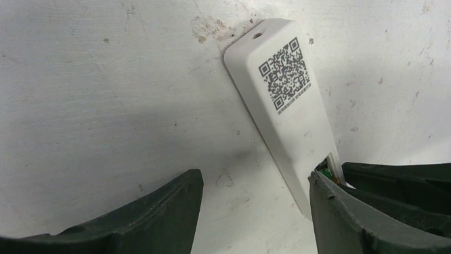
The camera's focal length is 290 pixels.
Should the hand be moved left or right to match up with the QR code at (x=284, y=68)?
Right

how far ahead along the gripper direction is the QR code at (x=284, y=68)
0.034 meters

